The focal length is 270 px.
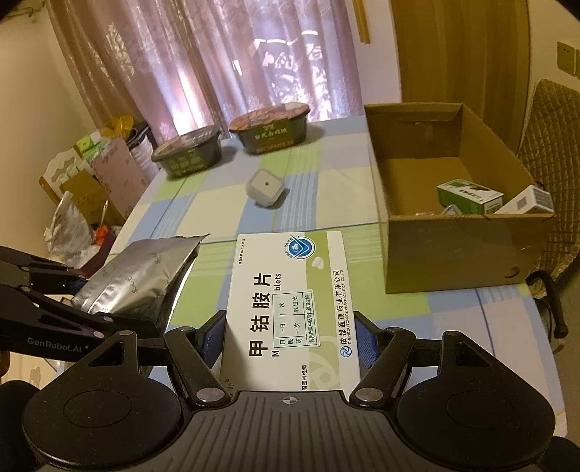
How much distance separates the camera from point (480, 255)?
9.87 inches

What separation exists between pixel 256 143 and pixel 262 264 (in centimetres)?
55.9

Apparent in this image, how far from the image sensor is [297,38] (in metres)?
1.14

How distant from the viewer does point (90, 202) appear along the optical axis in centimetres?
105.0

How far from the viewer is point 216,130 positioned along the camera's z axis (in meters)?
0.64

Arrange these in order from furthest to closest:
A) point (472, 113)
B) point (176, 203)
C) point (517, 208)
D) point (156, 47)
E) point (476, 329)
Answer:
point (156, 47) > point (176, 203) > point (472, 113) > point (476, 329) > point (517, 208)

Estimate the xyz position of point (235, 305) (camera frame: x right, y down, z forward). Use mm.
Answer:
(-27, 27, 133)

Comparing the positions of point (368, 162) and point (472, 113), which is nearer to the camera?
point (472, 113)

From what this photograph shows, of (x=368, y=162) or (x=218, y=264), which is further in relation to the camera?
(x=368, y=162)

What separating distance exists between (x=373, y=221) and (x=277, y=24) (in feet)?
4.47

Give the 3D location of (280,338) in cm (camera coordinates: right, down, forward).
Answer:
(-0.4, 4.0, 12.1)

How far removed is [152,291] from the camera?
180 mm

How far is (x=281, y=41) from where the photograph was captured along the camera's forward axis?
1.16m

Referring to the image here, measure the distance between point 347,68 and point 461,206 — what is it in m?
1.31

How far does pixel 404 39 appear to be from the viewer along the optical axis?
1.679ft

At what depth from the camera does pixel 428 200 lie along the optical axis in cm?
42.3

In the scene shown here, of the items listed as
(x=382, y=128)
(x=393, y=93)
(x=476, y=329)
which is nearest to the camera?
(x=476, y=329)

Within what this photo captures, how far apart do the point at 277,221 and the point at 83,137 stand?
1.44 m

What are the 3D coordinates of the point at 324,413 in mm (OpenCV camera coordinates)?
(8, 36, 52)

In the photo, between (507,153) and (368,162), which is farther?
(368,162)

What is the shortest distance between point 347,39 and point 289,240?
1507 mm

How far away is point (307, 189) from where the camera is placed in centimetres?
51.7

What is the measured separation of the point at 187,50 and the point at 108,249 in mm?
1150
